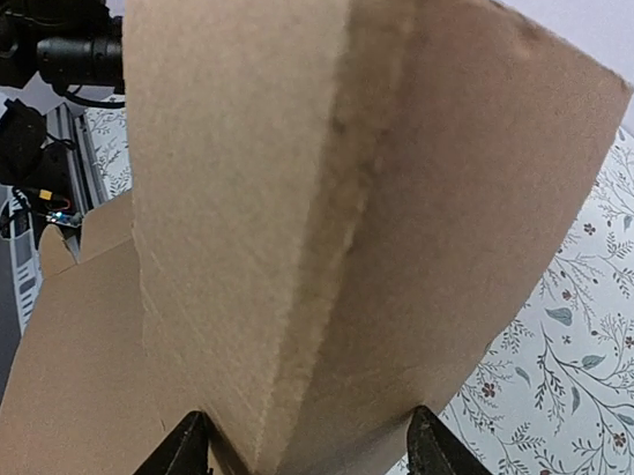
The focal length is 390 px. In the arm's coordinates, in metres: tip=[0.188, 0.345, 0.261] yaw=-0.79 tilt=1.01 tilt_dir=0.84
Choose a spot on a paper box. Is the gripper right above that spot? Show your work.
Paper box: pixel (296, 134)
Going straight down, the gripper lands at: (306, 428)
Gap right in the image ≈ 0.006 m (measured parallel to the ground, though from here the point appears left of the landing spot)
Gap up in the image ≈ 0.023 m
Image right, in the arm's axes = (cos(yaw), sin(yaw)) = (cos(-0.79), sin(-0.79)) = (0.704, -0.710)
Image up, in the arm's axes = (-sin(yaw), cos(yaw)) = (0.710, 0.704)
Move = gap right · image right + gap up · image up = 0.006 · (0.704, -0.710) + 0.023 · (0.710, 0.704) = (0.021, 0.012) m
New position = tip + move = (0.188, 0.345) + (0.021, 0.012) = (0.209, 0.357) m
Distance to move = √(0.021² + 0.012²) = 0.024 m
Lined up (within 0.02 m)? 0.024 ≥ 0.02, so no
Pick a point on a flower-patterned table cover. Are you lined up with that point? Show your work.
Flower-patterned table cover: pixel (562, 407)
Going straight down, the gripper lands at: (306, 428)
Gap right in the image ≈ 0.223 m
Gap up in the image ≈ 0.003 m
Image right, in the arm's axes = (cos(yaw), sin(yaw)) = (cos(-0.79), sin(-0.79)) = (0.704, -0.710)
Image up, in the arm's axes = (-sin(yaw), cos(yaw)) = (0.710, 0.704)
Move = gap right · image right + gap up · image up = 0.223 · (0.704, -0.710) + 0.003 · (0.710, 0.704) = (0.159, -0.156) m
New position = tip + move = (0.188, 0.345) + (0.159, -0.156) = (0.347, 0.189) m
Distance to move = √(0.159² + (-0.156)²) = 0.223 m
Lined up (within 0.02 m)? 0.223 ≥ 0.02, so no
